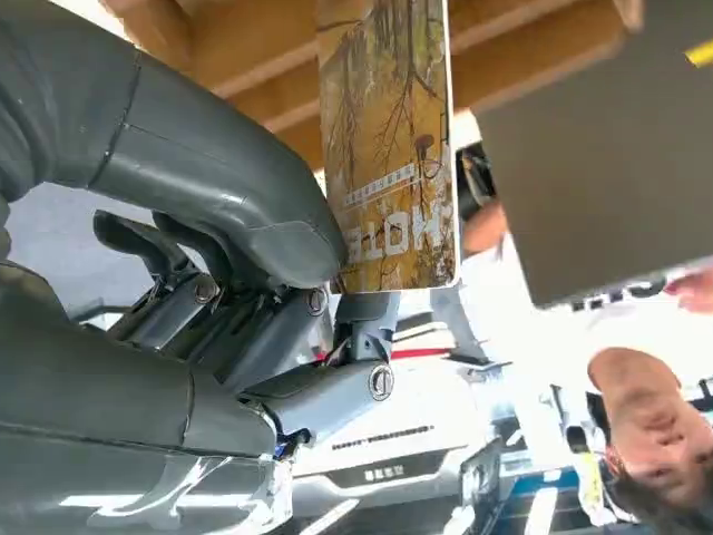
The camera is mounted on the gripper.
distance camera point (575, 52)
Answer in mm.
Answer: 230
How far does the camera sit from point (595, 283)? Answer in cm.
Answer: 29.2
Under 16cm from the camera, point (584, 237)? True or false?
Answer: False.
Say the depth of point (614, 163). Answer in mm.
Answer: 315
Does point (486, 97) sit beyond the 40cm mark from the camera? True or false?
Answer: False.
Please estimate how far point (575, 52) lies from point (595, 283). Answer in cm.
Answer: 13.4
